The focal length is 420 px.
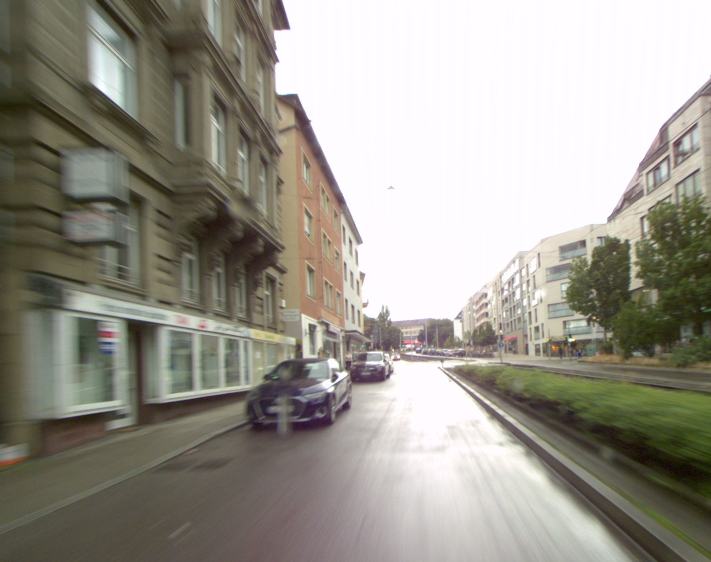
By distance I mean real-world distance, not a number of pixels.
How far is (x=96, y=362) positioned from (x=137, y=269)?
7.74 ft

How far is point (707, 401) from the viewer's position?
427 inches

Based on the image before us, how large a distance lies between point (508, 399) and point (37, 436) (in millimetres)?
9393

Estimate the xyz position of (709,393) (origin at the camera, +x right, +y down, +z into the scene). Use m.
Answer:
(11.71, 3.58, 11.81)

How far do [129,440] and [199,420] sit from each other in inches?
89.9

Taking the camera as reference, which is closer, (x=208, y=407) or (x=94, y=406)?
(x=94, y=406)

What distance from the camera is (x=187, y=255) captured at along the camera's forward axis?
12496mm

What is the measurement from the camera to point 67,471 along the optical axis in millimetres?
6476

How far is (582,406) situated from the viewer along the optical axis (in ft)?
17.7

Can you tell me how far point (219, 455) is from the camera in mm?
7185

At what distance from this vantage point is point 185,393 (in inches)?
422

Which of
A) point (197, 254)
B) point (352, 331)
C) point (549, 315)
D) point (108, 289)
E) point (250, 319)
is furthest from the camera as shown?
point (549, 315)

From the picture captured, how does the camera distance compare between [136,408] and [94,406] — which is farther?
[136,408]

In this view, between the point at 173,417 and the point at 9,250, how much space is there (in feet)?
14.6

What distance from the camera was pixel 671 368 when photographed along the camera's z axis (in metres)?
22.7

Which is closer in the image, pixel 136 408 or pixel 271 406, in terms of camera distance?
pixel 271 406

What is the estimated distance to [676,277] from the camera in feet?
75.7

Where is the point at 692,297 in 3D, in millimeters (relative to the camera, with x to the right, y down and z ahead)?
(18392, 718, 20477)

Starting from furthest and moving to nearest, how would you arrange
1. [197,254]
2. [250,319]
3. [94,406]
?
[250,319] > [197,254] > [94,406]

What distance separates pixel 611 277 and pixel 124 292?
33802mm

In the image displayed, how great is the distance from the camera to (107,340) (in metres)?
8.05

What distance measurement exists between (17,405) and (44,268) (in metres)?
2.12

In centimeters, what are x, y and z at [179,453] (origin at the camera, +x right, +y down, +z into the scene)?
(-294, 295, 727)
